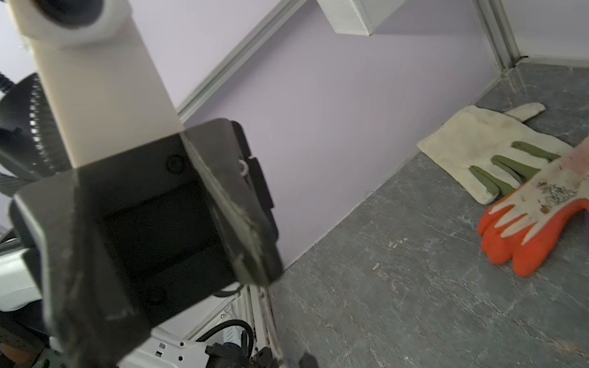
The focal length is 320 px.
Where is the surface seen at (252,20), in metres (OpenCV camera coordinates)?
(-0.076, -0.277, 0.586)

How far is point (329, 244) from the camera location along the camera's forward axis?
0.69 meters

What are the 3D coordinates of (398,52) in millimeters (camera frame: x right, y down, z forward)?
(214, -253, 670)

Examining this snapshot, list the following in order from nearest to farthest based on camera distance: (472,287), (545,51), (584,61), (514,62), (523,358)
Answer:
1. (523,358)
2. (472,287)
3. (584,61)
4. (545,51)
5. (514,62)

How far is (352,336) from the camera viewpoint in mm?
505

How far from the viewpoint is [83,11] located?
0.12m

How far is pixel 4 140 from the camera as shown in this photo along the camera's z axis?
0.18 metres

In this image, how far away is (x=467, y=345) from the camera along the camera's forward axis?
1.283ft

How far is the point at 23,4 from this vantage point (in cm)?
10.5

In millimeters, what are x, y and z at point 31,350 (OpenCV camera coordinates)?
(-310, 184, 366)

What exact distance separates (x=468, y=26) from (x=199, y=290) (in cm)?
76.7

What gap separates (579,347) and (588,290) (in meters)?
0.06

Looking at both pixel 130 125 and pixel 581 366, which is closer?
pixel 130 125

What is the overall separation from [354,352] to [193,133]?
18.18 inches

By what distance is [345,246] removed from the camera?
0.65 meters

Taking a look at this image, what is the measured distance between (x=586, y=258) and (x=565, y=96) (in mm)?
295

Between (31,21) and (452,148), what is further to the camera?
(452,148)

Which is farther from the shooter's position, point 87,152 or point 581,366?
point 581,366

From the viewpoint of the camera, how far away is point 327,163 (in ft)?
2.33

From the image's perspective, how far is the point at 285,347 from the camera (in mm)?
579

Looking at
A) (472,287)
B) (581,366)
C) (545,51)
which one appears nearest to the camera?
(581,366)

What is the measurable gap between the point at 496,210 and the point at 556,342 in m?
0.17

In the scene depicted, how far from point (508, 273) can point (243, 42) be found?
20.95 inches
